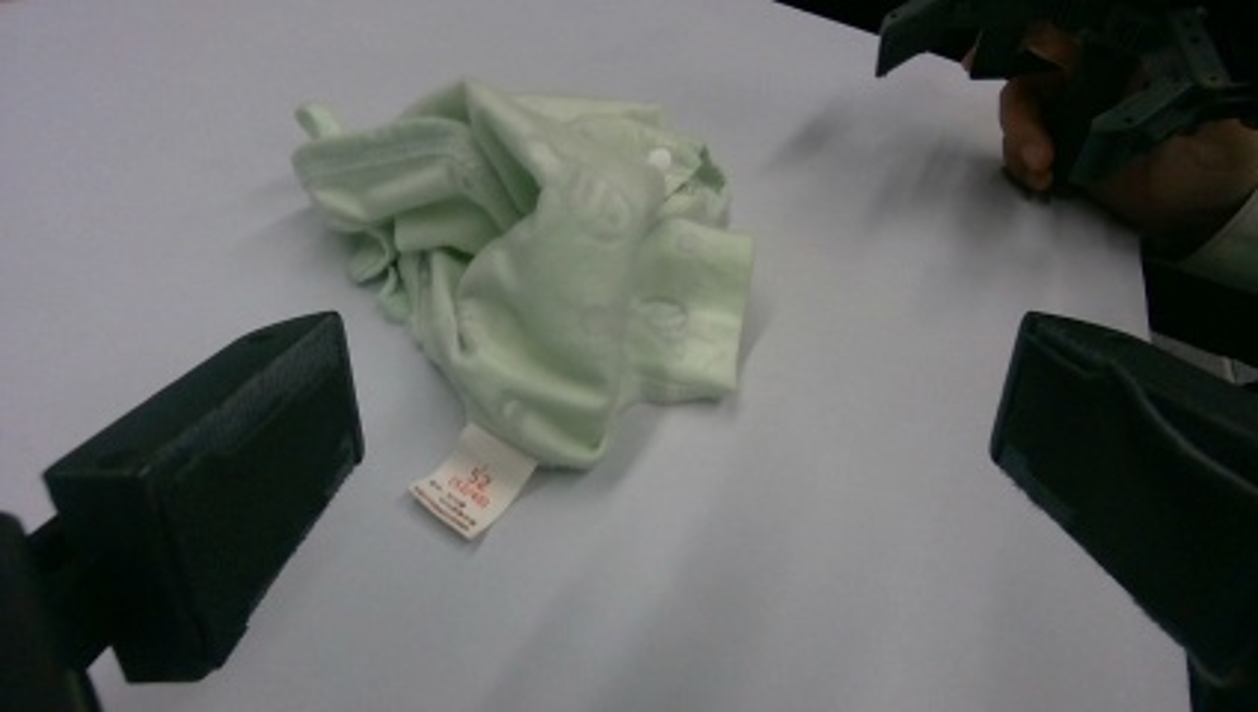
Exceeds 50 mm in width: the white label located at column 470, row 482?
No

